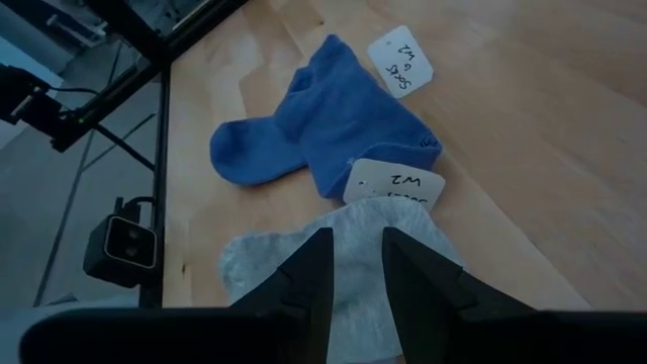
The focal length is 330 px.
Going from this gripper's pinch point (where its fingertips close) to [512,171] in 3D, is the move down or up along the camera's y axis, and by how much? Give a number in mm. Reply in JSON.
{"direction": "up", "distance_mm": 25}

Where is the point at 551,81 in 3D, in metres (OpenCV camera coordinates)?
(0.139, -0.063, 0.199)

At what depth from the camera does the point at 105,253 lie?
253 millimetres

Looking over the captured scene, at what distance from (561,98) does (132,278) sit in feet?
1.096

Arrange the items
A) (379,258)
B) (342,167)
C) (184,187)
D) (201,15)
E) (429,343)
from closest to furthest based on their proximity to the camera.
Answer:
(429,343), (379,258), (342,167), (184,187), (201,15)

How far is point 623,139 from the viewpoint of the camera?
162 millimetres

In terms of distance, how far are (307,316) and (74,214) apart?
2.974 metres

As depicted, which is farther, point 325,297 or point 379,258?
point 379,258

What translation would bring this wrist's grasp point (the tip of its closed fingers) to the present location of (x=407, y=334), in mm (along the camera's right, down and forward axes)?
(10, 19, -28)

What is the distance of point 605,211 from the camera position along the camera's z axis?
0.493 ft

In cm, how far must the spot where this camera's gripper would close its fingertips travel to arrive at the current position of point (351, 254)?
5.3

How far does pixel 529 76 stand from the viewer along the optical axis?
0.684 feet

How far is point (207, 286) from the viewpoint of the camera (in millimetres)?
249

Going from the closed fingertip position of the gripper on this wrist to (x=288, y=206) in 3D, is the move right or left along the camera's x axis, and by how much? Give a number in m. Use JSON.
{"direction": "left", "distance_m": 0.038}

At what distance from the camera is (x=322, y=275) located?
0.073 metres

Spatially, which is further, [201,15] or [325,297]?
[201,15]

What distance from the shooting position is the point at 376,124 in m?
0.218

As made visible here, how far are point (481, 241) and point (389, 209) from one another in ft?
0.177

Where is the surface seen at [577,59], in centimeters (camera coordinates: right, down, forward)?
(15.5, -7.6, 19.8)

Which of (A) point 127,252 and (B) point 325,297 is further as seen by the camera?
(A) point 127,252

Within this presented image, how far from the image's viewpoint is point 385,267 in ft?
0.322

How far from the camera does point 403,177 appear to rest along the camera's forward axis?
0.594ft

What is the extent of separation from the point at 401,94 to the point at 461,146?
72mm

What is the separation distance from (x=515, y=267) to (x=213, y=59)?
486 mm

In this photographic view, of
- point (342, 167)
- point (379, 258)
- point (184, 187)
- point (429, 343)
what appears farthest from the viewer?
point (184, 187)

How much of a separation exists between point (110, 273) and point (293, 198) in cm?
15.8

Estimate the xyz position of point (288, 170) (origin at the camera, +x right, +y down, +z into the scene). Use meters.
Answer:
(-0.029, -0.011, 0.269)
